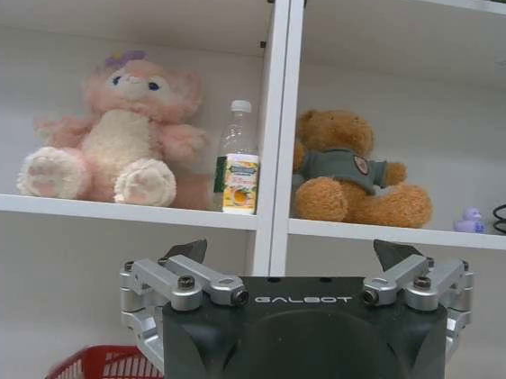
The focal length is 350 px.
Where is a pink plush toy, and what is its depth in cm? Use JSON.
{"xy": [107, 157], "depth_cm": 50.0}
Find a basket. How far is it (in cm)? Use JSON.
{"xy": [96, 361], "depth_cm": 56.8}
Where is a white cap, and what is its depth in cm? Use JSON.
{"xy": [239, 104], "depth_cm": 55.1}
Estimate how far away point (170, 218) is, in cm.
41.2
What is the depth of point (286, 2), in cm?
47.7
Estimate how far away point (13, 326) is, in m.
0.58
